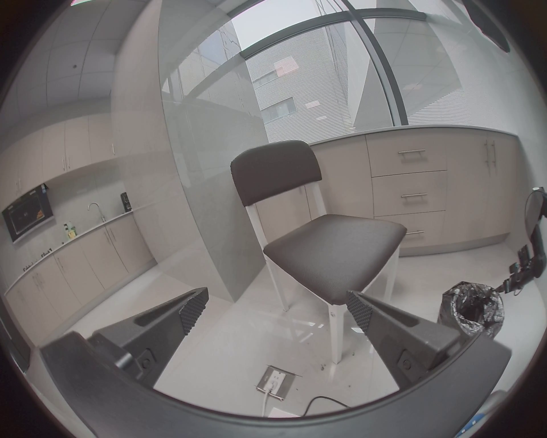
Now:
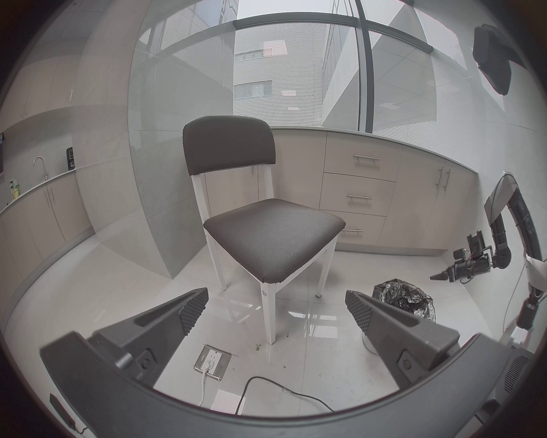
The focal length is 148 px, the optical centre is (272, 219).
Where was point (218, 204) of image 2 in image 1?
[274, 229]
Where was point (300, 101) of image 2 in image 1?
[328, 110]
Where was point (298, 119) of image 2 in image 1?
[332, 128]
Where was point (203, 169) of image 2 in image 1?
[256, 199]
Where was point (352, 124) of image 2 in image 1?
[384, 118]
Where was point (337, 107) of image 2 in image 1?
[366, 106]
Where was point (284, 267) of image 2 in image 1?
[352, 286]
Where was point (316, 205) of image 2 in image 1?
[370, 212]
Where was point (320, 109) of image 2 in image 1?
[347, 110]
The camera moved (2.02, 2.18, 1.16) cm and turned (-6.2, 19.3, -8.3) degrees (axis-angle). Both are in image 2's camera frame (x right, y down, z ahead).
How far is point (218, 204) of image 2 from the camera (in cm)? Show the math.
Same point in image 1: (274, 229)
Lens distortion: small
Without the rotation = (274, 229) rotated by (6.2, -19.3, 8.3) degrees = (222, 209)
Disparity in y = 209 - 204 = 5 px, too small to triangulate
Estimated depth ~ 100.0 cm
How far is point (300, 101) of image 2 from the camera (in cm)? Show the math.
Same point in image 1: (328, 110)
Lens distortion: too large to triangulate
Estimated depth ~ 107.0 cm
